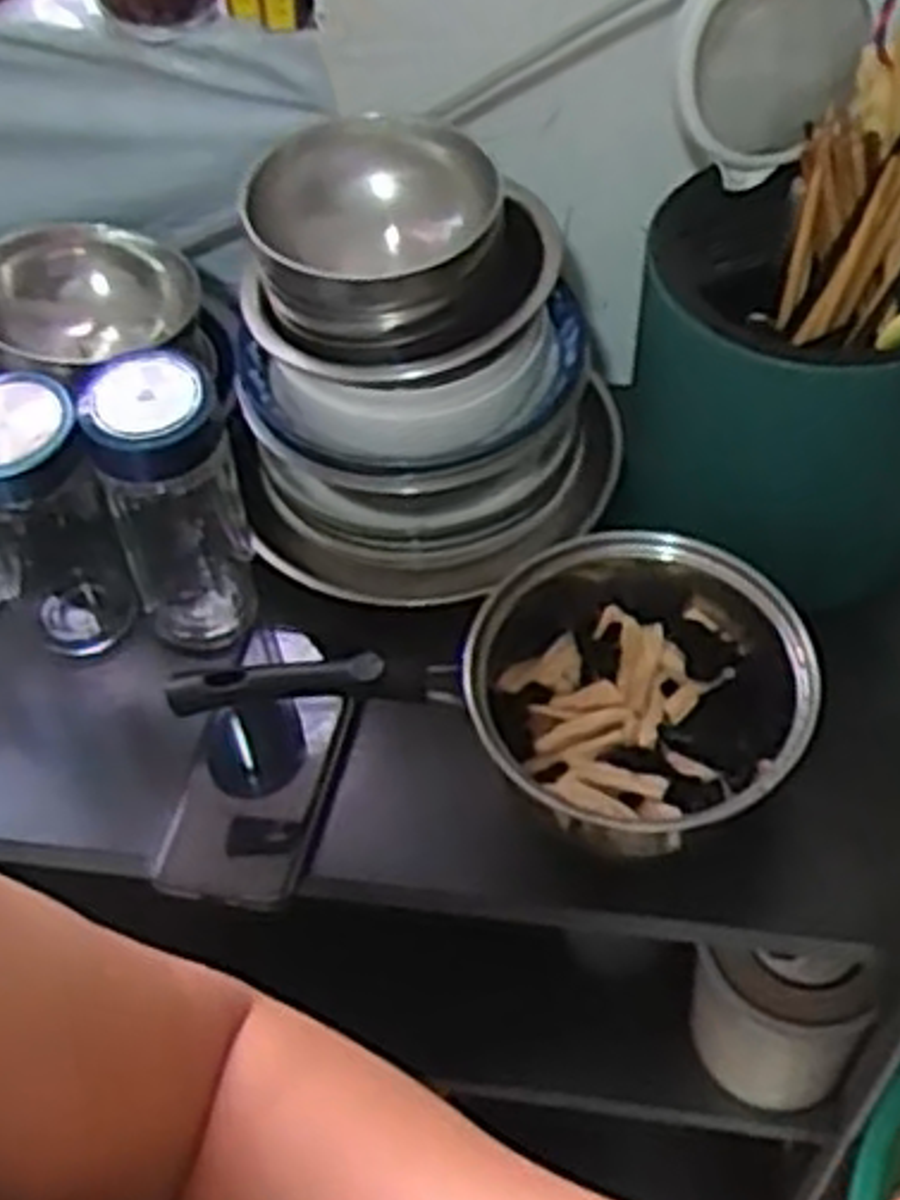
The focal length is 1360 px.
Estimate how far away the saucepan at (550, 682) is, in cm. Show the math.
Edges: (170, 702), (822, 682)
Actual size ≈ 33.6 cm
Apparent size = √((822 - 170)² + (702 - 682)²) = 652 px
Depth = focal length · actual size / apparent size = 1360 · 33.6 / 652 = 70.1 cm
